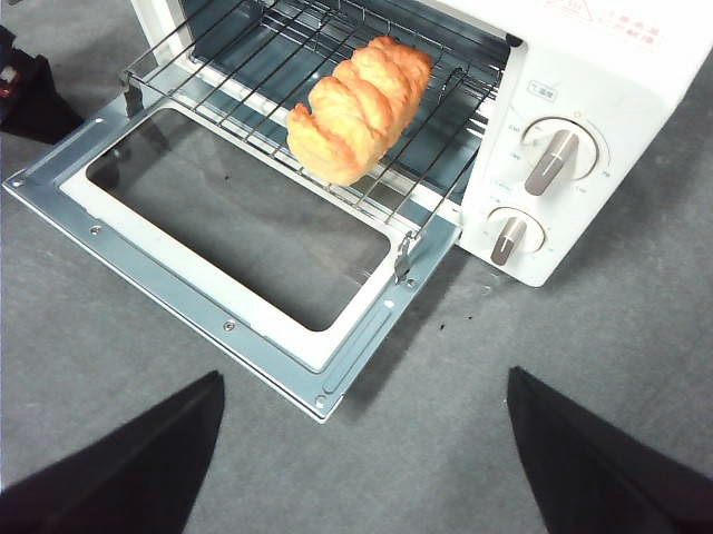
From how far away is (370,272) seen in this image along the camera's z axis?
0.383m

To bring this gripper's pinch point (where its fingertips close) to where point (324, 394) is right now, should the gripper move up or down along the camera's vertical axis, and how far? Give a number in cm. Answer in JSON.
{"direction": "down", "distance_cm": 4.8}

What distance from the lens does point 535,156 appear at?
0.256 metres

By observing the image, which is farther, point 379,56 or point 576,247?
point 576,247

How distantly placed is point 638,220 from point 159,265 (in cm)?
36.8

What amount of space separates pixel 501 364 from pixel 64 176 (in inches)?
13.89

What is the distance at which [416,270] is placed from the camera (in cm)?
34.6

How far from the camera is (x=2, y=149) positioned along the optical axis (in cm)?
43.0

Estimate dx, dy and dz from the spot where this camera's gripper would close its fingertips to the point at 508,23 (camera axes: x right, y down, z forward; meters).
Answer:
(0.059, -0.132, 0.090)

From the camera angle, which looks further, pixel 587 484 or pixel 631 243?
pixel 631 243

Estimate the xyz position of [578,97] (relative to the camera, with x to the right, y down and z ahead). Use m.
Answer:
(0.092, -0.072, 0.217)

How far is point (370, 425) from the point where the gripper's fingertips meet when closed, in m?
0.220

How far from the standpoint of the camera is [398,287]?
0.339 m

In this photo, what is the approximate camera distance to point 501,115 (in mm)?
253

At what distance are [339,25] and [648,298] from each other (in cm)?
34.5

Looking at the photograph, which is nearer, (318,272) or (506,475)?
(506,475)

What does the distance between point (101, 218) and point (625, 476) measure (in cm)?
37.5

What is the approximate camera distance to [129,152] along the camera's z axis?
1.411 feet

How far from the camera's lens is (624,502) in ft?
0.249

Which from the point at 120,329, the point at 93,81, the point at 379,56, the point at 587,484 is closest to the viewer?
the point at 587,484

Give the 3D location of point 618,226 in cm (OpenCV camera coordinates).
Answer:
(20.3, -3.2, 40.5)

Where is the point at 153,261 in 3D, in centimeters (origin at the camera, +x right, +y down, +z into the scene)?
(-14.5, -0.2, 34.3)

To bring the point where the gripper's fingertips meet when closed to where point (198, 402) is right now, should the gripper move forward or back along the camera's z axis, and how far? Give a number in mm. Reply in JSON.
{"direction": "back", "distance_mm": 19}

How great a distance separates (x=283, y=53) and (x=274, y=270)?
8.12 inches

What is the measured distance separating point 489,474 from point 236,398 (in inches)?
6.72

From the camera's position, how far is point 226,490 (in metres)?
0.309

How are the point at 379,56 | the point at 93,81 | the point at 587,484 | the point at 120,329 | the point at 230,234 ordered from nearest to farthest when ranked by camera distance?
the point at 587,484, the point at 379,56, the point at 120,329, the point at 230,234, the point at 93,81
